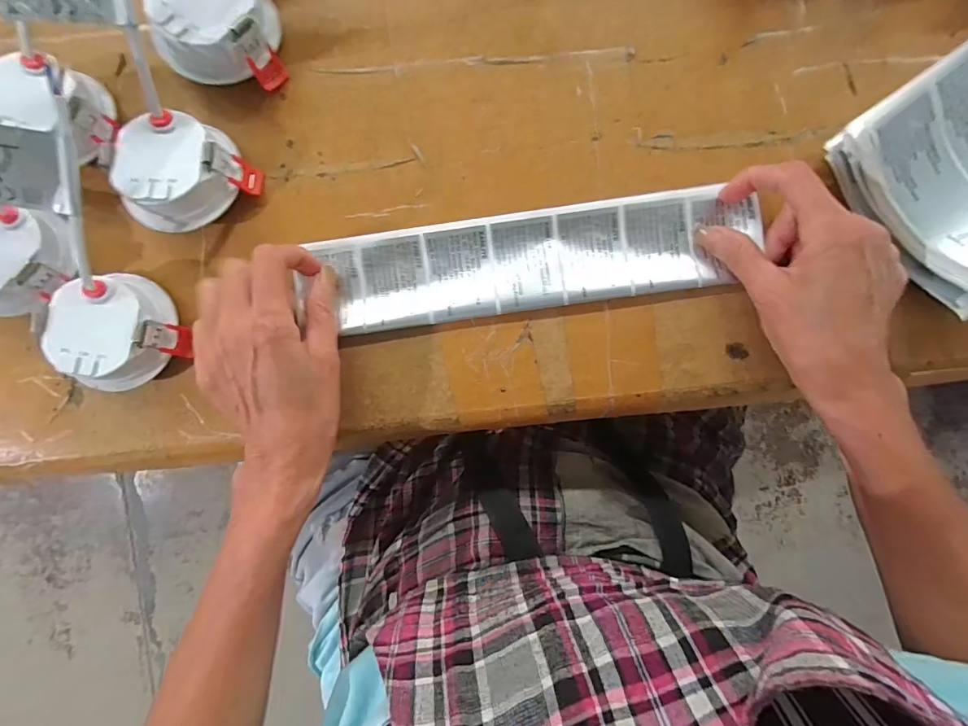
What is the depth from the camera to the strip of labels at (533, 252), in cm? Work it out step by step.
Opposite edges: (341, 287), (763, 228)
Real size across the view ≈ 26.9 cm
Apparent size = √((763 − 341)² + (287 − 228)²) = 426 px
Focal length ≈ 460 px
Distance from the camera = focal length × real size / apparent size = 460 × 26.9 / 426 = 29.0 cm
